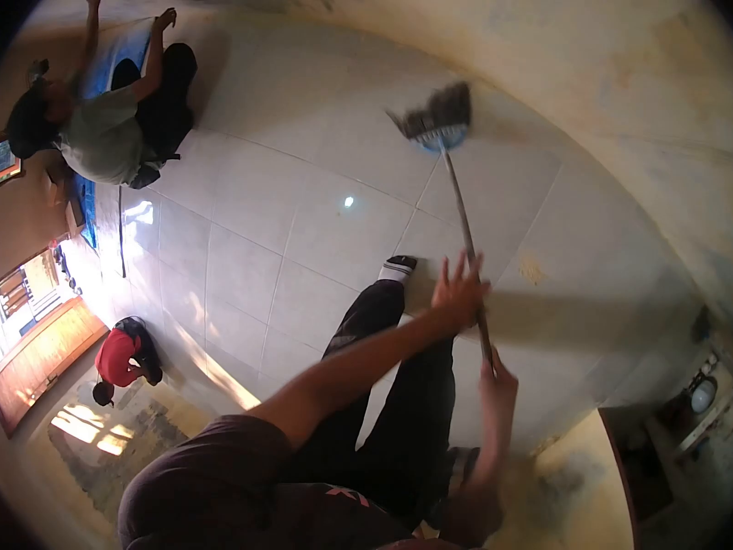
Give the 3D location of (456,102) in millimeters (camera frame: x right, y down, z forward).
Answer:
(279, -539, 725)

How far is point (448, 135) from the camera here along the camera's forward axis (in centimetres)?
75.0

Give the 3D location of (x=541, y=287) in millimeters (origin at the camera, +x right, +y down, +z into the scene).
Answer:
(706, 56, 979)

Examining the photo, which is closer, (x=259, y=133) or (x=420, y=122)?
(x=420, y=122)

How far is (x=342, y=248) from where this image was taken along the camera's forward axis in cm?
108.1

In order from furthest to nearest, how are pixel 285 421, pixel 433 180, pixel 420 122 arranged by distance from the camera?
pixel 433 180
pixel 420 122
pixel 285 421

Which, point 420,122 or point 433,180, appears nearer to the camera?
point 420,122

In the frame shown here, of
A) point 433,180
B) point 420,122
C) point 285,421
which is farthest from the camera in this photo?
point 433,180

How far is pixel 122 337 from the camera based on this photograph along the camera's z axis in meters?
1.704

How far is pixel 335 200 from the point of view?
39.41 inches

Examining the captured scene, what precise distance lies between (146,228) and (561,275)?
225.5 cm

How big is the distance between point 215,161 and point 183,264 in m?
0.672

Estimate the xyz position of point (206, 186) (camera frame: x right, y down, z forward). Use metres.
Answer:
(-0.740, -0.401, 1.095)

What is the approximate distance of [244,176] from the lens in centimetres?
103.7

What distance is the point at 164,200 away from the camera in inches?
46.90

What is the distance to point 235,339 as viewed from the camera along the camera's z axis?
1.540 m

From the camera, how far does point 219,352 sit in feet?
5.576

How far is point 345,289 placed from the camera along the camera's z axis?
1150 mm

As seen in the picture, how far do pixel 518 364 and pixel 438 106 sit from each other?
118.1 cm

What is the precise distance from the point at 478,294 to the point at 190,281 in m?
1.524

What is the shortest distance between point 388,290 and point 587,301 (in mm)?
948

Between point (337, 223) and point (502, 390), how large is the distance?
81.9 cm
